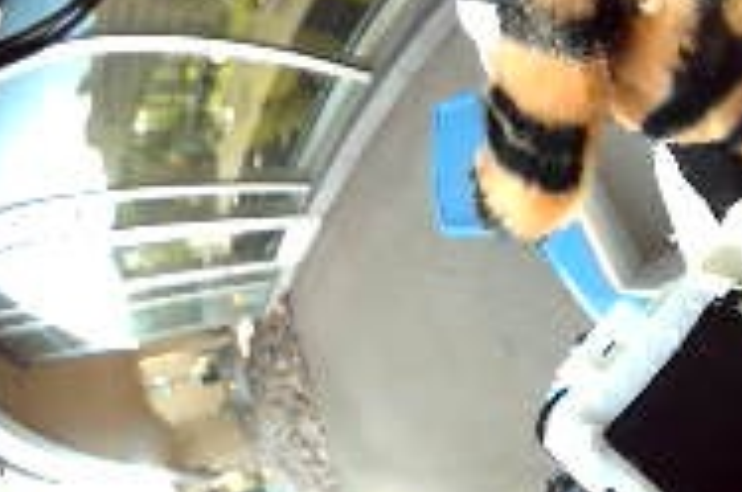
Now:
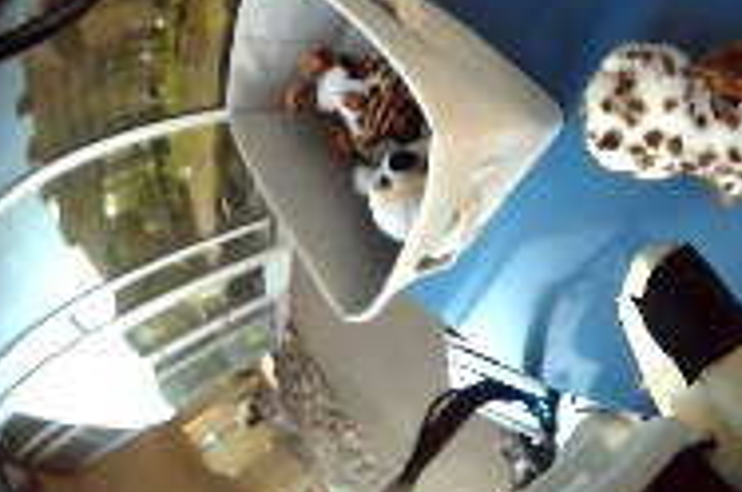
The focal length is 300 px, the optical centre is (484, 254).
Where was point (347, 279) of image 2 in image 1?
[612, 257]
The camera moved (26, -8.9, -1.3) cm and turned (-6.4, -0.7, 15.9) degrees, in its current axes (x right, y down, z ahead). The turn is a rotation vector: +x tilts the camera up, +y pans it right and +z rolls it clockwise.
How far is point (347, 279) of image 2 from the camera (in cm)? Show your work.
Match in image 1: (612, 257)
Lens distortion: too large to triangulate
Depth by eye: about 28.9 cm
